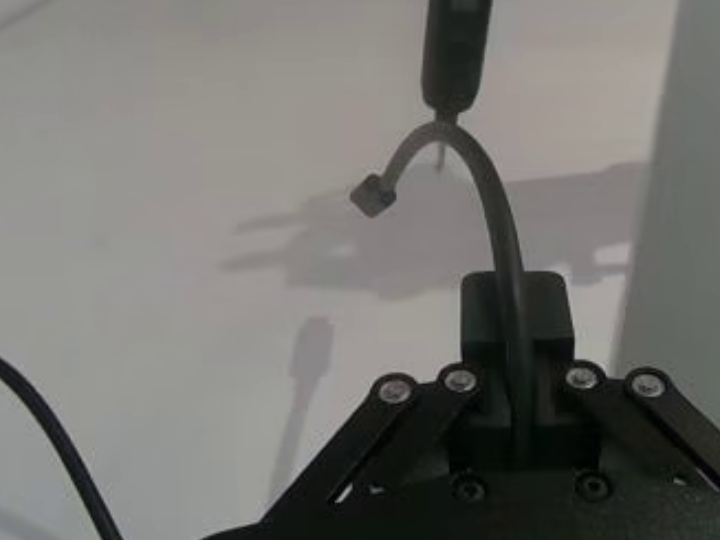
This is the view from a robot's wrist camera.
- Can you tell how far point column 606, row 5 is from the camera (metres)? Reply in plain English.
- Estimated at 0.573m.
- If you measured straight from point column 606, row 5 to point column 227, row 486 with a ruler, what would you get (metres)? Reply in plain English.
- Around 0.436m, point to point.
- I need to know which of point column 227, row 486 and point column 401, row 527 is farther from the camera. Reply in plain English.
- That would be point column 227, row 486.
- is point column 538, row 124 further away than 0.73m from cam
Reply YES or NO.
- NO
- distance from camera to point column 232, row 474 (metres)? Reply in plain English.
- Close to 0.288m.
